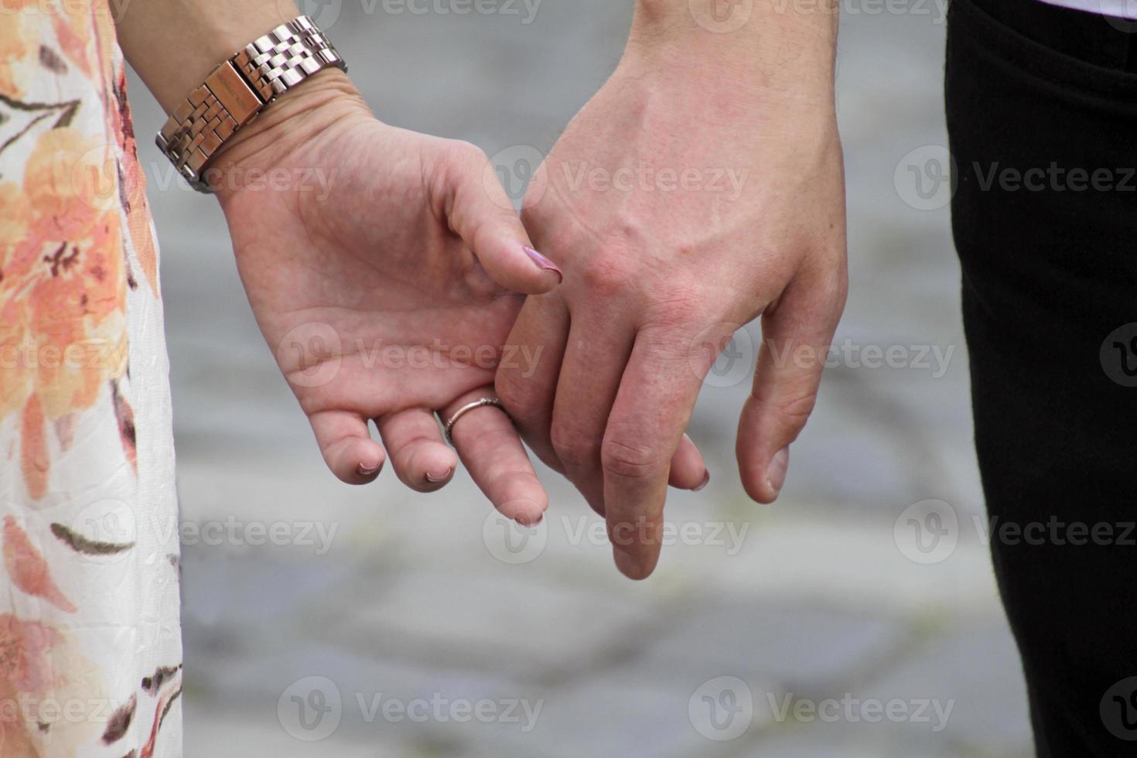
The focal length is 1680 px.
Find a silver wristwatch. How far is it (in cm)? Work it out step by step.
Location: (241, 93)
Edge pixels: (169, 157), (319, 29)
Apparent size = √((319 - 169)² + (157 - 29)²) = 197 px
True size ≈ 6.0 cm
Distance from the camera = focal length × true size / apparent size = 1680 × 6.0 / 197 = 51.2 cm
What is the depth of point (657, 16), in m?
0.460
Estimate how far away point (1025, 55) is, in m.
0.418
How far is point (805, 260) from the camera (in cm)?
46.5
